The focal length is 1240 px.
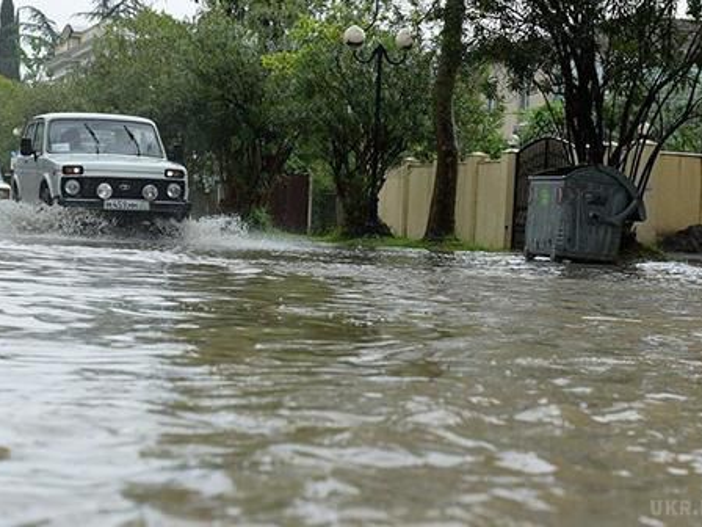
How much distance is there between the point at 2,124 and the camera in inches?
2146

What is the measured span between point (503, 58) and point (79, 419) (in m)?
16.3

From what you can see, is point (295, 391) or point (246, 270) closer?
point (295, 391)

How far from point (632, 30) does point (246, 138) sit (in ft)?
45.2

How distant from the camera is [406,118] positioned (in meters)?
25.5

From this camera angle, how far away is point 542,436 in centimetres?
390

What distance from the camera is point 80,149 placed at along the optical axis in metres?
17.7

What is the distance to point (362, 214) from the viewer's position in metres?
25.9

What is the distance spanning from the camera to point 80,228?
17124 millimetres

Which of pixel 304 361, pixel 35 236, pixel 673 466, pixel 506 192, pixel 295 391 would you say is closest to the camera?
pixel 673 466

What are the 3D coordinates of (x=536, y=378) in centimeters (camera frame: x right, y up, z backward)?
(76, -47, -510)

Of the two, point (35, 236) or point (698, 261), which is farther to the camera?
point (698, 261)

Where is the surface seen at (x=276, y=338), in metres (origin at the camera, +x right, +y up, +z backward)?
(-0.37, -0.37, -6.18)

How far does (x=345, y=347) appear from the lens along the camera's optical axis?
5.88 metres

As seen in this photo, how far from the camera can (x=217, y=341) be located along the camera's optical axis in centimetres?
592

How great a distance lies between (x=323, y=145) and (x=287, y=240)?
184 inches

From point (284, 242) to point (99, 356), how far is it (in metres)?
15.6

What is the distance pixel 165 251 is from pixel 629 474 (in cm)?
1091

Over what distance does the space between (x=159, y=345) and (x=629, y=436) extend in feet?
7.82

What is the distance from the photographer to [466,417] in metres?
4.14

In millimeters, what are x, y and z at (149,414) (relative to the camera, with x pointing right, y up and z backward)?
(-645, -484, -3952)

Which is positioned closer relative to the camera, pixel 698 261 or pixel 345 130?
pixel 698 261

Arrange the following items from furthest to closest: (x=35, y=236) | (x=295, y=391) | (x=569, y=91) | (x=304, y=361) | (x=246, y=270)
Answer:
(x=569, y=91)
(x=35, y=236)
(x=246, y=270)
(x=304, y=361)
(x=295, y=391)
